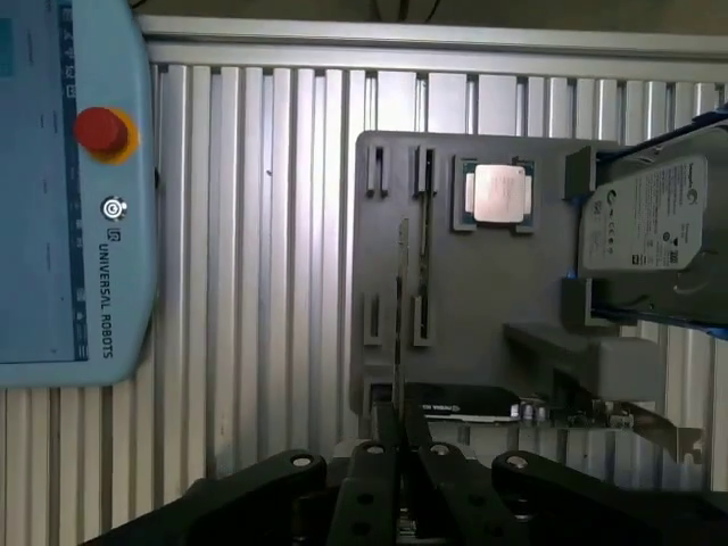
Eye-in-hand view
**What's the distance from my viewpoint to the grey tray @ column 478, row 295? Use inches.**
Roughly 14 in.

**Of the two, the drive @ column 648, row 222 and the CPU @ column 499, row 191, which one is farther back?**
The CPU.

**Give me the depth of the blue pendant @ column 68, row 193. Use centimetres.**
Roughly 31 cm.

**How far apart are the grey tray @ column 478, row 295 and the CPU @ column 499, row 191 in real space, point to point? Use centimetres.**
Roughly 8 cm.

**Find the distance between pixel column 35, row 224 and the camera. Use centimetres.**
Roughly 31 cm.

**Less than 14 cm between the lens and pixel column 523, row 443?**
No.

